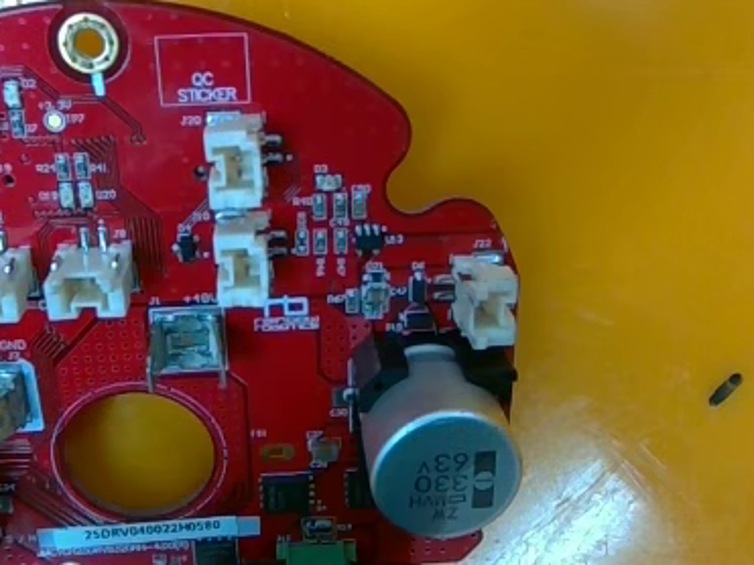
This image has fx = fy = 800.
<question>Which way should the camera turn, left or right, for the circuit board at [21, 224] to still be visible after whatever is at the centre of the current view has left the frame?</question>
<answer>Left</answer>
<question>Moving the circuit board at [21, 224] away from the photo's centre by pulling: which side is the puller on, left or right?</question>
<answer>Left</answer>
